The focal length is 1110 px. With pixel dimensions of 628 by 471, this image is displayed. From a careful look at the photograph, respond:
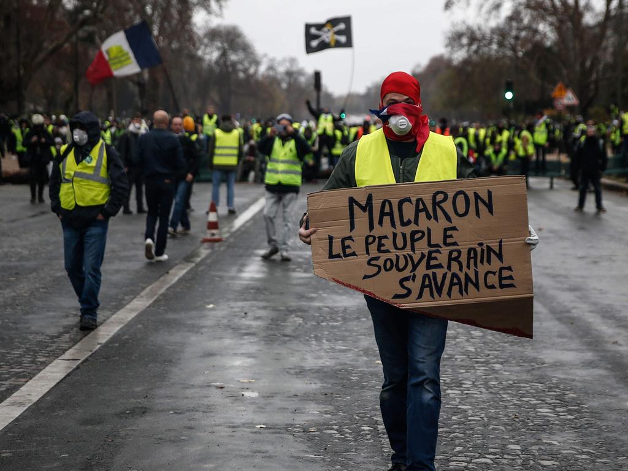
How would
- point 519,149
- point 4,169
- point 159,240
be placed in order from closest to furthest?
point 159,240, point 519,149, point 4,169

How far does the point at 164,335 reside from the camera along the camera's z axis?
8562 millimetres

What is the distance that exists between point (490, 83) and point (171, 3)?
23042mm

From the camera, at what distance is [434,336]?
471cm

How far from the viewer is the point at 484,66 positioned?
6644cm

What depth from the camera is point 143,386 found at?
6.88 metres

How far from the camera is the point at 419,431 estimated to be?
4645mm

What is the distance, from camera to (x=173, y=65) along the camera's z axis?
7488cm

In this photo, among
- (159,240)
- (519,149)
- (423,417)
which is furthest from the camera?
(519,149)

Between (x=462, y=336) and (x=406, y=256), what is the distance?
3.98m

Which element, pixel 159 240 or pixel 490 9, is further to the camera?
pixel 490 9

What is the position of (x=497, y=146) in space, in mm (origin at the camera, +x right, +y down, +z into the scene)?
(4907, -2375, 29703)

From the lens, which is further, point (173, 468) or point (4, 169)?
point (4, 169)

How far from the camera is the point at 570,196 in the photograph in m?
25.9

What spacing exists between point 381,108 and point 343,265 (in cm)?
71

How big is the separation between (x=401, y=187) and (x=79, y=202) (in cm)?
470

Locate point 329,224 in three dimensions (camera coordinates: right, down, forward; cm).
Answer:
(7, -5, 487)

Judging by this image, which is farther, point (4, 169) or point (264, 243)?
point (4, 169)

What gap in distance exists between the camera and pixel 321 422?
6.03m

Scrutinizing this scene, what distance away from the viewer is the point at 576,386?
6949 mm

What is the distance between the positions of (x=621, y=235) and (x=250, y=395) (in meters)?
11.4

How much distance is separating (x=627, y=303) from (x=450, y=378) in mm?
3804

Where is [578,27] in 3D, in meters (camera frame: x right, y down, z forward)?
(12.52, -9.84, 52.53)
